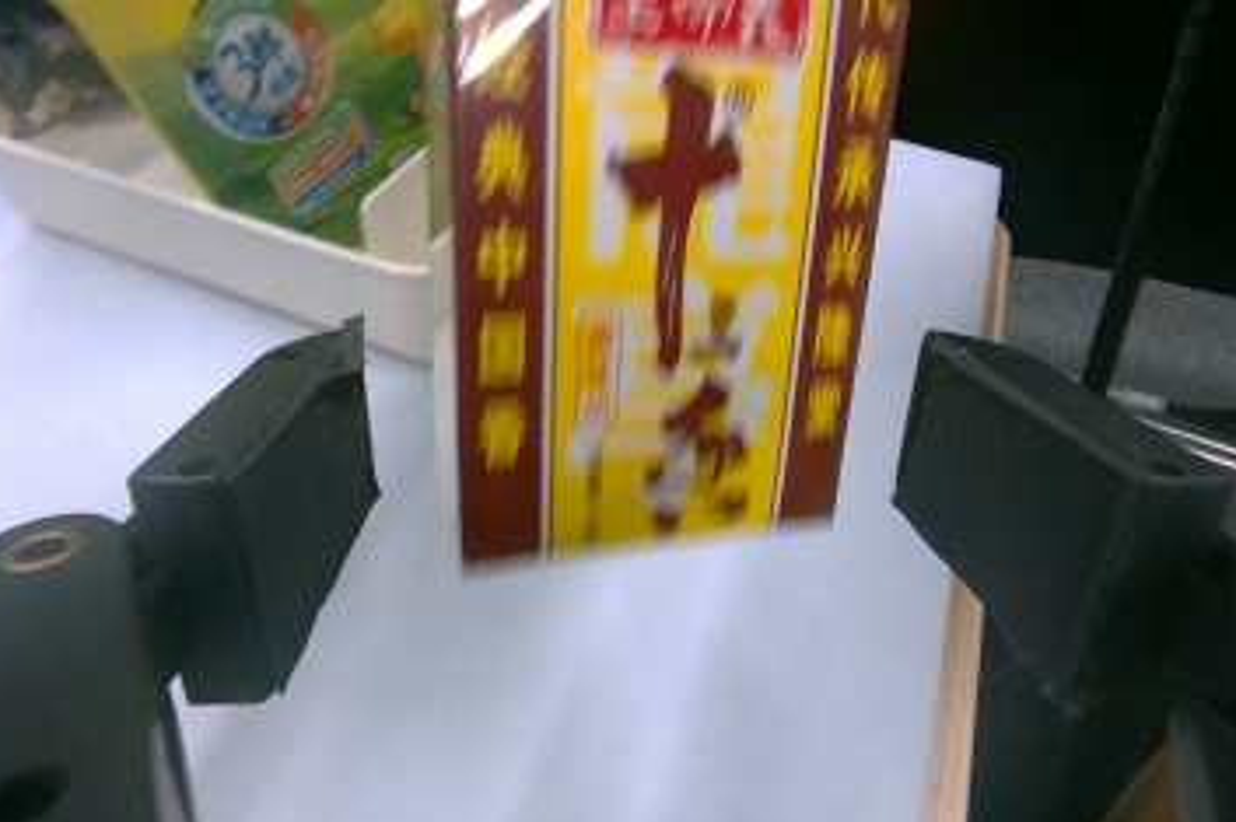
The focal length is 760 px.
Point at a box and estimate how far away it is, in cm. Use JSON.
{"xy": [663, 134], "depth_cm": 10.9}
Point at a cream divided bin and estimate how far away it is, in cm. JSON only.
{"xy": [96, 183], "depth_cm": 25.0}
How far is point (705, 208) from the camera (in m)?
0.11
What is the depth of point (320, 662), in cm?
19.7
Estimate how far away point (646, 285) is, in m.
0.11
